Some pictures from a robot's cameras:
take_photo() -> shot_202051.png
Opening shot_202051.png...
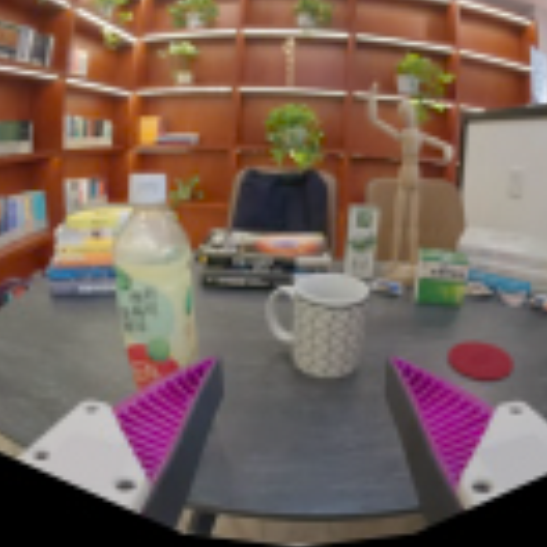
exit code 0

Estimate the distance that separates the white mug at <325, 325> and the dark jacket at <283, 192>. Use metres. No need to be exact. 0.9 m
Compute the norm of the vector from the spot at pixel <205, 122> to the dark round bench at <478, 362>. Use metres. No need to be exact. 2.7 m
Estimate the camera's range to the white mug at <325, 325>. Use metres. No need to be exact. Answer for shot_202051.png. 0.4 m
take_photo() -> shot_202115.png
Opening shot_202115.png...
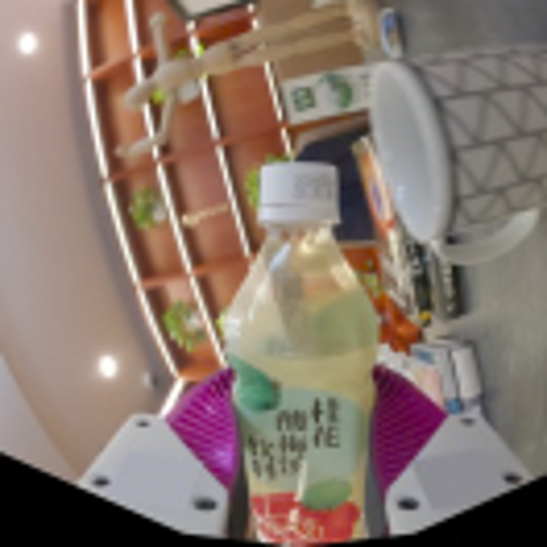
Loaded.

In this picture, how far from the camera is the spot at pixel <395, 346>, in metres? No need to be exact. 0.6 m
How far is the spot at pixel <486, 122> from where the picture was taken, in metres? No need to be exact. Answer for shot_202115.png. 0.1 m
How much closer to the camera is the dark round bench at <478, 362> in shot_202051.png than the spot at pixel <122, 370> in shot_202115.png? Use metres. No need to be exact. 2.0 m
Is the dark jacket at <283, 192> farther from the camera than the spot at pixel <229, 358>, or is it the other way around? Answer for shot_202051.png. The dark jacket at <283, 192>
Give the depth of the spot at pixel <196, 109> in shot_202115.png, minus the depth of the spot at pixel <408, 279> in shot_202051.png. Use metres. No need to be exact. 1.7 m
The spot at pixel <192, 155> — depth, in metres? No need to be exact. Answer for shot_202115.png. 2.4 m
